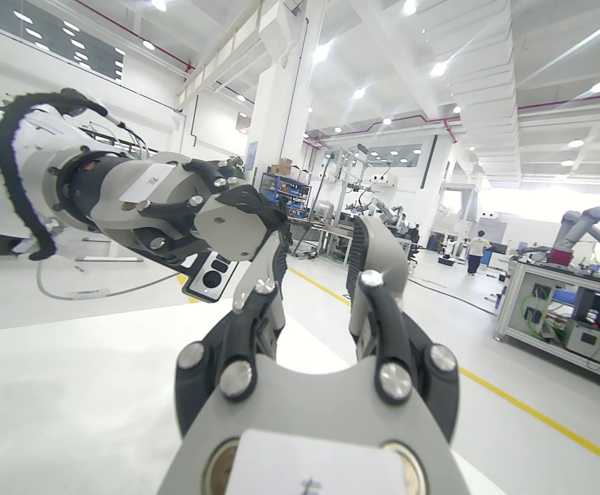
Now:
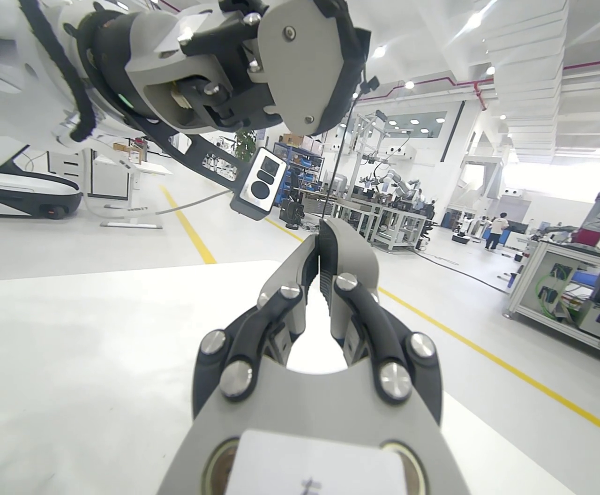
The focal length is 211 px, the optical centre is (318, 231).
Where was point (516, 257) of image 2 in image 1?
[500, 277]
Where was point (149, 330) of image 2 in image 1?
[117, 380]
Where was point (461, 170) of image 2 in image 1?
[440, 196]
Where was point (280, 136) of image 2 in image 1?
[268, 167]
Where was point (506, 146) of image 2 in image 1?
[478, 173]
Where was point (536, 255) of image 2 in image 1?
[516, 276]
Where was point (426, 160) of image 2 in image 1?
[408, 187]
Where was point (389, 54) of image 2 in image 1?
[367, 95]
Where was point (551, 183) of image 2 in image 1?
[522, 206]
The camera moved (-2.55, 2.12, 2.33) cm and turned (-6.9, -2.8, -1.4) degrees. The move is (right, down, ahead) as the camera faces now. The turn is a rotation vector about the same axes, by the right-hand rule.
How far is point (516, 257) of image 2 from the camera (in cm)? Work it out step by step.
Match in image 1: (500, 277)
Lens distortion: small
With the camera's turn undone = (500, 277) rotated by (6.9, 2.8, 1.4) degrees = (514, 257)
Shift in x = 514 - 516 = -2 px, too small to triangulate
Estimated depth: about 510.6 cm
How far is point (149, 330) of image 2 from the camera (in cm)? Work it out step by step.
Match in image 1: (117, 380)
Lens distortion: small
With the camera's turn undone = (117, 380) rotated by (6.9, 2.8, 1.4) degrees = (146, 335)
Shift in y = 335 - 330 = 5 px, too small to triangulate
Estimated depth: about 32.6 cm
